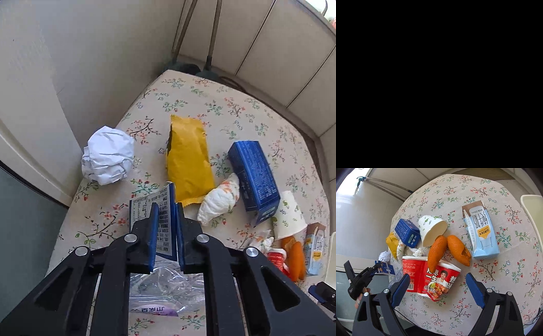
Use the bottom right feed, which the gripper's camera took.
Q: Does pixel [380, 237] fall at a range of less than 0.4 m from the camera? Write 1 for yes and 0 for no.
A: 0
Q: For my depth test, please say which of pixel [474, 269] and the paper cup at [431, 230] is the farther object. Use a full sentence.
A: Between pixel [474, 269] and the paper cup at [431, 230], the object deeper in the scene is the paper cup at [431, 230].
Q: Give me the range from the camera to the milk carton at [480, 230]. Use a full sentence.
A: From the lens, the milk carton at [480, 230] is about 0.132 m away.
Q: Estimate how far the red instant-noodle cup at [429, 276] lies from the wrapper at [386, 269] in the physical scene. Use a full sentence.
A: The distance separating the wrapper at [386, 269] and the red instant-noodle cup at [429, 276] is roughly 0.227 m.
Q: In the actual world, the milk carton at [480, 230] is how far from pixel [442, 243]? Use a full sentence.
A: The straight-line distance between the milk carton at [480, 230] and pixel [442, 243] is 0.085 m.
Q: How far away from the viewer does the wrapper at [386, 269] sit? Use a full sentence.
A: From the lens, the wrapper at [386, 269] is about 0.288 m away.
